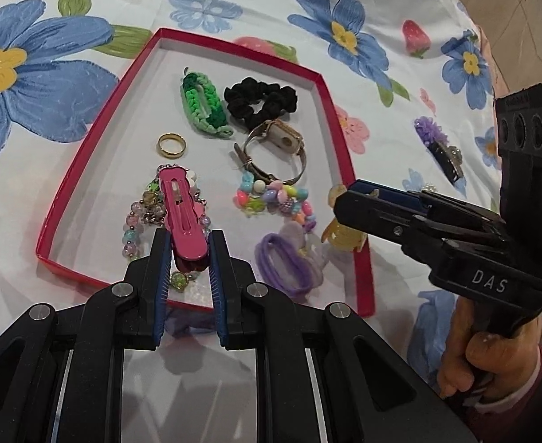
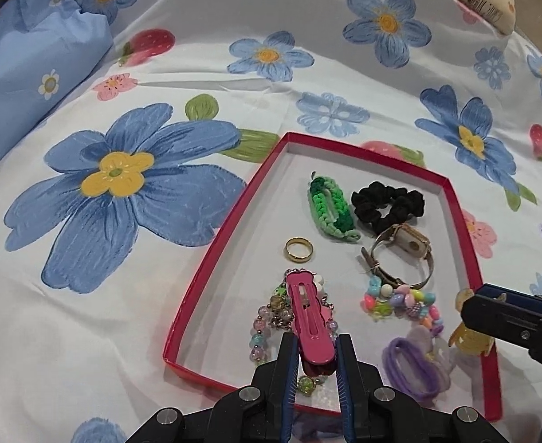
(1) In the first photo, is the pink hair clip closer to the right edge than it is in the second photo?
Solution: no
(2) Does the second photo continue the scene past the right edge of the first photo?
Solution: no
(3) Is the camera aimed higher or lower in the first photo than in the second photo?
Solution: lower
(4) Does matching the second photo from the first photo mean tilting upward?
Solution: yes
